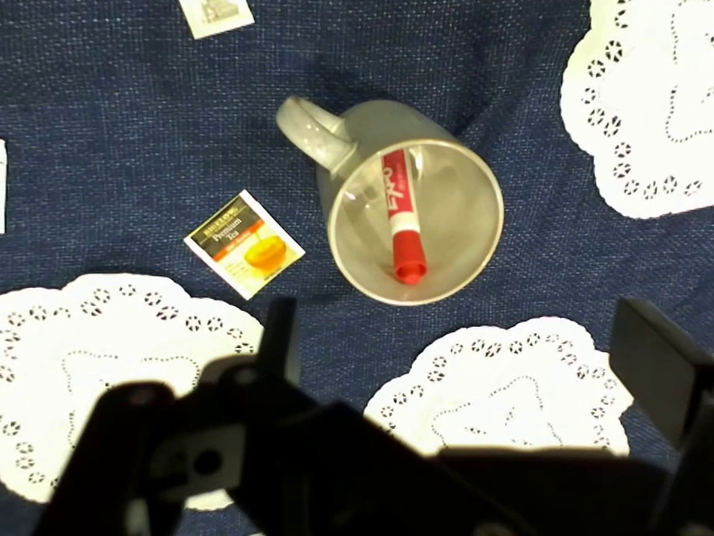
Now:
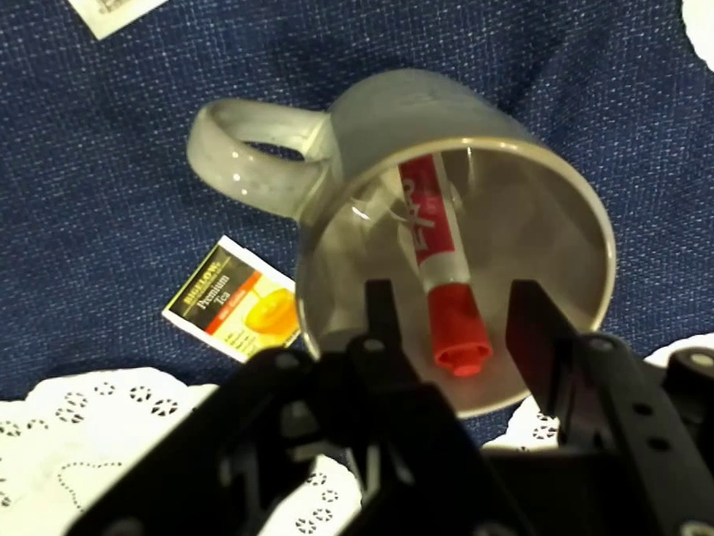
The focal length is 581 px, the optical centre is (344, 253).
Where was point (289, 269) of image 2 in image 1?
[284, 223]
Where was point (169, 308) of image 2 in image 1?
[190, 236]
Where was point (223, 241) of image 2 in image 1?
[243, 193]
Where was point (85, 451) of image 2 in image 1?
[91, 342]
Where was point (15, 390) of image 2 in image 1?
[53, 281]
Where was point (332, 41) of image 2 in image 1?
[348, 73]
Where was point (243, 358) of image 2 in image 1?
[235, 284]
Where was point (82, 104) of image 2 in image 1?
[171, 78]
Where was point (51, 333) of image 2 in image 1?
[95, 241]
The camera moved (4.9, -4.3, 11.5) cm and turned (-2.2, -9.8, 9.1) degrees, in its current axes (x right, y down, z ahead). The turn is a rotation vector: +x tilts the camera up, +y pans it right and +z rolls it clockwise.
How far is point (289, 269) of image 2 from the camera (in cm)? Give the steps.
In image 1: (284, 223)
Lens distortion: small
With the camera's turn undone = (284, 223) rotated by (2.2, 9.8, -9.1) degrees = (377, 203)
Disparity in x = 377 − 289 = 88 px
Pixels from centre = 377 − 344 = 33 px
Depth = (focal length × move right − pixels from centre × move ahead) ÷ disparity = (581 × 4.9 − 33 × 11.5) ÷ 88 = (2846.9 − 379.5) ÷ 88 = 2467.4 ÷ 88 = 28.0 cm
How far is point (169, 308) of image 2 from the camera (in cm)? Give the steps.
In image 1: (190, 236)
Lens distortion: small
With the camera's turn undone = (190, 236) rotated by (2.2, 9.8, -9.1) degrees = (290, 231)
Disparity in x = 290 − 169 = 121 px
Pixels from centre = 290 − 344 = -54 px
Depth = (focal length × move right − pixels from centre × move ahead) ÷ disparity = (581 × 4.9 − (-54) × 11.5) ÷ 121 = (2846.9 − (-621)) ÷ 121 = 3467.9 ÷ 121 = 28.7 cm
